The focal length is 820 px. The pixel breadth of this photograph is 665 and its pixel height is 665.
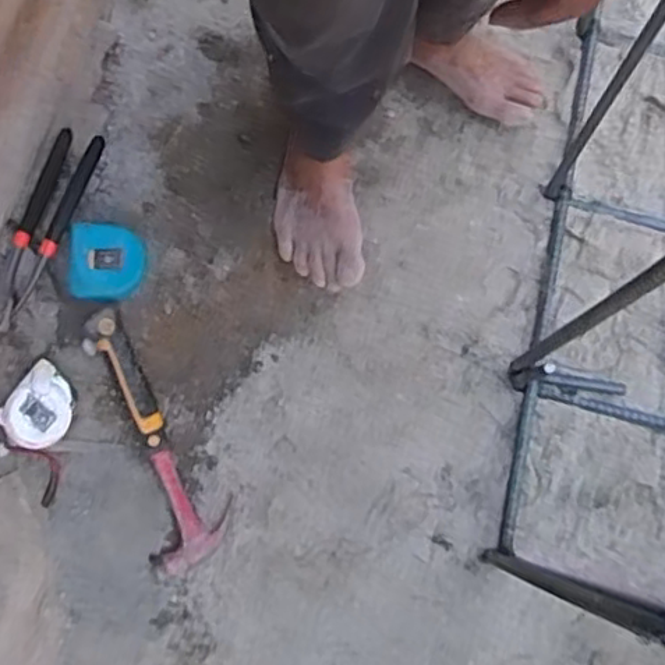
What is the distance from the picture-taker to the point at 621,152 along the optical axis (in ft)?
3.165

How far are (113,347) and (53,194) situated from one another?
0.556 ft

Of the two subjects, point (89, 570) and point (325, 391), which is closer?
point (89, 570)

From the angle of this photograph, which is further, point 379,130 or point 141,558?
point 379,130

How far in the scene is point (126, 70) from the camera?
861 millimetres

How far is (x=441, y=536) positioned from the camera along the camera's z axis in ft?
2.850

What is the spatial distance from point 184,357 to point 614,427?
45.7 cm

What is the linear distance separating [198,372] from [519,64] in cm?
52.0

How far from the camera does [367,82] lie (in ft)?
2.346

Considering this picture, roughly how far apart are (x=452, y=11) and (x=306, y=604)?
2.000ft

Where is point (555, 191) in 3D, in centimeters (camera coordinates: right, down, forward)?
(25.0, -16.0, 93.9)

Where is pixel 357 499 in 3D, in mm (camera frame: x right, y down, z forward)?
(24, 169, 865)

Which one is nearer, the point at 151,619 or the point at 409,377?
the point at 151,619

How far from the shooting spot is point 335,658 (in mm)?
832

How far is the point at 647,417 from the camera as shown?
912 millimetres

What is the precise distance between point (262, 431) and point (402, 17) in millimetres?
428

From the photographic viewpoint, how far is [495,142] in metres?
0.959

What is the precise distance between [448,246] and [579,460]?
0.866 feet

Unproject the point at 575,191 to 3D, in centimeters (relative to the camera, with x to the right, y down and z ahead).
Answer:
(27.6, -16.2, 95.5)

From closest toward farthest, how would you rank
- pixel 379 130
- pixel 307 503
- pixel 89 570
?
pixel 89 570 < pixel 307 503 < pixel 379 130

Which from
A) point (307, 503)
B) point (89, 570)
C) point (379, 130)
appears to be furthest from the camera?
point (379, 130)

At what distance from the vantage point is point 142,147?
85.7 centimetres

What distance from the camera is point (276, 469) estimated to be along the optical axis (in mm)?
858
